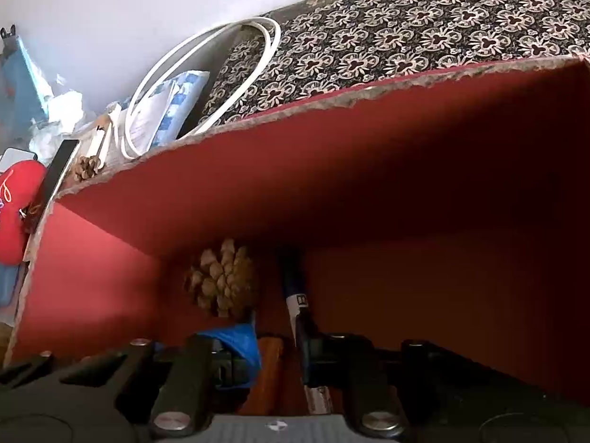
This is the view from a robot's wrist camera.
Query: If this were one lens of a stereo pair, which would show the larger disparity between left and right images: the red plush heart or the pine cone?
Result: the pine cone
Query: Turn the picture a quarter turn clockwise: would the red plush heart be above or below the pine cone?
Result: above
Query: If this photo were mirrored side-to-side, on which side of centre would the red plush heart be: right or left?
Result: right
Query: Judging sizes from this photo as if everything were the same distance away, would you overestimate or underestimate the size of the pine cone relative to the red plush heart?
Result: overestimate
